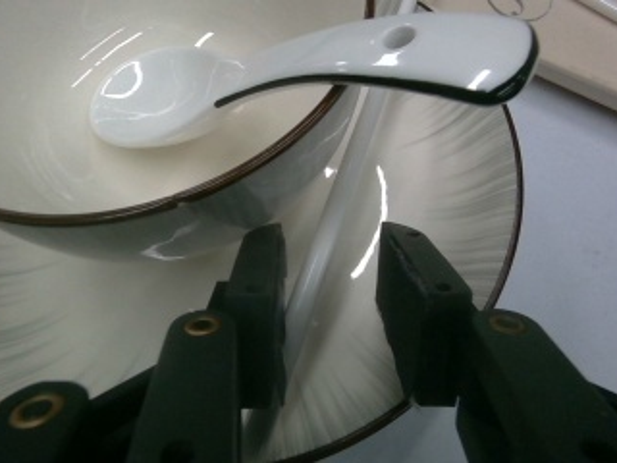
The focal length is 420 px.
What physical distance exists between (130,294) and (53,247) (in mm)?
49

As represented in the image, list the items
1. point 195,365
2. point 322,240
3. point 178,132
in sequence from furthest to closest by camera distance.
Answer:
point 178,132, point 322,240, point 195,365

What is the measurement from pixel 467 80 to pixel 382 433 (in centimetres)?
10.2

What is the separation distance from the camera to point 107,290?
0.14m

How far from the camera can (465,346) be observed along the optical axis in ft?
0.24

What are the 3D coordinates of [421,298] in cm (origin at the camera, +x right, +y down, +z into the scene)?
(2.0, 1.2, 7.5)

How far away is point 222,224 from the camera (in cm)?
7.9

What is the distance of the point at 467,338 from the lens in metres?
0.07

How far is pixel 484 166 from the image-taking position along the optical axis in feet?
0.44

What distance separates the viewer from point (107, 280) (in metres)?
0.14

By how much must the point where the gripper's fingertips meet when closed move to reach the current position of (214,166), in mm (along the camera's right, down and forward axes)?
(-38, -30, 32)

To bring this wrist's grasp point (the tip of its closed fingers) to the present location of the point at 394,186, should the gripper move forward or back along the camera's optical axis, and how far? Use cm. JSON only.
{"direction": "forward", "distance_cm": 3.6}

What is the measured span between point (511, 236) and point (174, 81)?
0.11m

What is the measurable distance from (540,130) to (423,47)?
0.12 metres

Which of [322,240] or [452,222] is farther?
[452,222]

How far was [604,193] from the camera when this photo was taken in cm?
15.6

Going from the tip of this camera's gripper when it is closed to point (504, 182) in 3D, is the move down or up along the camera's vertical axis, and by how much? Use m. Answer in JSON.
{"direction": "up", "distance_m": 0.022}

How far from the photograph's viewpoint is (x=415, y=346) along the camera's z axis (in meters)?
0.08

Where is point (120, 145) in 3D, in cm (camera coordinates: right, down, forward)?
(-6.2, -2.8, 13.4)

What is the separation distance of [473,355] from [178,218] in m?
0.06

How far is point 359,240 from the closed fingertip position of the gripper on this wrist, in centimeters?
3.2

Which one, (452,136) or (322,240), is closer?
(322,240)

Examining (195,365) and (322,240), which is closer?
(195,365)

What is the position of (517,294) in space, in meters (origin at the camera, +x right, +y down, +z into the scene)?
(0.069, 0.021, 0.141)

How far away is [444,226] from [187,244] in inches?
3.37

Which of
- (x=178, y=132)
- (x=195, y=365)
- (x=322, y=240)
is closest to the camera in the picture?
(x=195, y=365)

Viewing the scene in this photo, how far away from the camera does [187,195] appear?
0.07m
